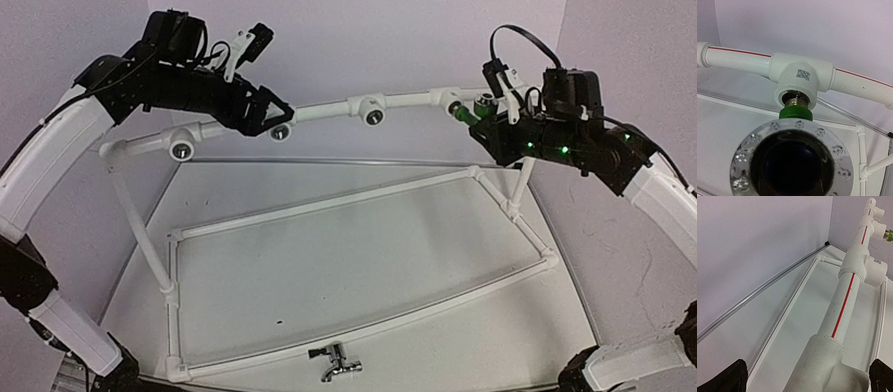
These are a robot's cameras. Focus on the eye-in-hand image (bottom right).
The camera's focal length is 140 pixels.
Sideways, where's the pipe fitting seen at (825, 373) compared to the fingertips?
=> Right: 11 millimeters.
